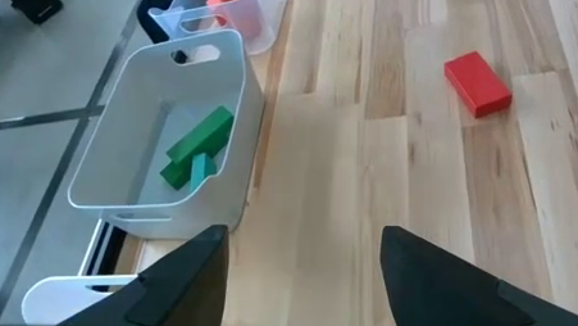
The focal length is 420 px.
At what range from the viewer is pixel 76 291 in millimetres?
322

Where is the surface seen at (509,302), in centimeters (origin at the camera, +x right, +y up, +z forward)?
(3.6, -2.3, 6.8)

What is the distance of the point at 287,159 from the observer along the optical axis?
0.401 meters

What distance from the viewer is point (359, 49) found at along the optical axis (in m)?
0.454

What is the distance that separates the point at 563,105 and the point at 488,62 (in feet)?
0.251

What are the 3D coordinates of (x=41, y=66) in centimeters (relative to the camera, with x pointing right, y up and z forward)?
(-167.0, 65.3, 274.1)

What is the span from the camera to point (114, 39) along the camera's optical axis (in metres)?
2.605

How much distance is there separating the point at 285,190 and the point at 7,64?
3.346 meters

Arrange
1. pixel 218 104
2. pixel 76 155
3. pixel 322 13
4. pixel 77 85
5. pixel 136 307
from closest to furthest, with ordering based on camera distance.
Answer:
1. pixel 136 307
2. pixel 218 104
3. pixel 322 13
4. pixel 76 155
5. pixel 77 85

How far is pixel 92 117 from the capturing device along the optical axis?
2206 mm

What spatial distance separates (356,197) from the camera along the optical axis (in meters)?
0.355

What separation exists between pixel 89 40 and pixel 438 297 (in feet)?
10.107

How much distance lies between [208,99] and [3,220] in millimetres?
2019

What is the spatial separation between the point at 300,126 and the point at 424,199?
145mm

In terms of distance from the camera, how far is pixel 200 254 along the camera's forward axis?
8.4 centimetres

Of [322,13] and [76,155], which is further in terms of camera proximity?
[76,155]

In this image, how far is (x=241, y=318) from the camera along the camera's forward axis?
1.071 ft

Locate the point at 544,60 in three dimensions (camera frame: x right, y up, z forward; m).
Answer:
(0.222, 0.089, 0.370)

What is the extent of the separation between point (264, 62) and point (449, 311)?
0.448m

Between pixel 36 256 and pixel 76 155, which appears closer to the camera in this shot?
pixel 36 256

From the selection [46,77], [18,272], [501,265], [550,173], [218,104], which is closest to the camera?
[501,265]

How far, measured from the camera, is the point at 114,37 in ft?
8.581

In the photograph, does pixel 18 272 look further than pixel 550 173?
Yes
